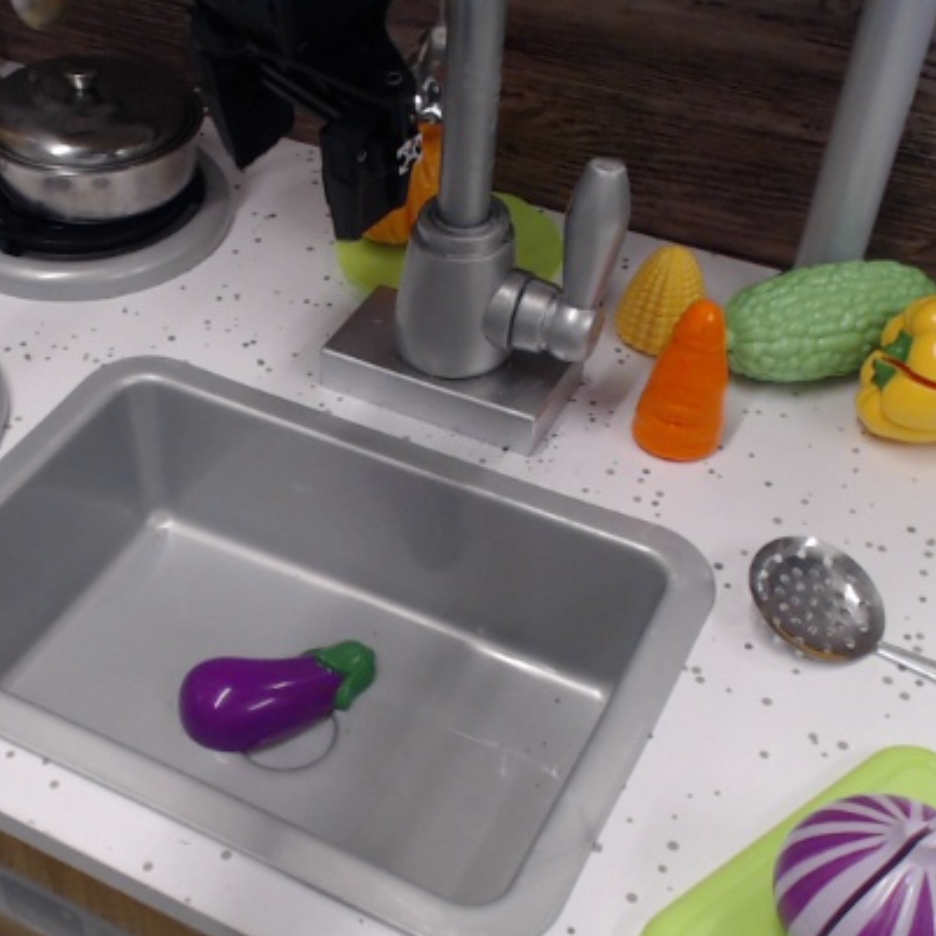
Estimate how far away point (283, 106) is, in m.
0.495
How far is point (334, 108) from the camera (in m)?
0.437
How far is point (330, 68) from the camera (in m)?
0.420
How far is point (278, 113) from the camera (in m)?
0.495
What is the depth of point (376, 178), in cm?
45.9
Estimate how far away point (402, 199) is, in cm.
47.0
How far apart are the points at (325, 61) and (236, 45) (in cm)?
5.0
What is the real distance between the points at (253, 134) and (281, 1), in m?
0.086
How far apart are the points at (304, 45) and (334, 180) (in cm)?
4.2
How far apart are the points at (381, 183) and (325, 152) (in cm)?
3.0
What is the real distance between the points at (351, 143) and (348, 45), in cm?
2.9
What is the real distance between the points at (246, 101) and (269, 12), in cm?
6.4
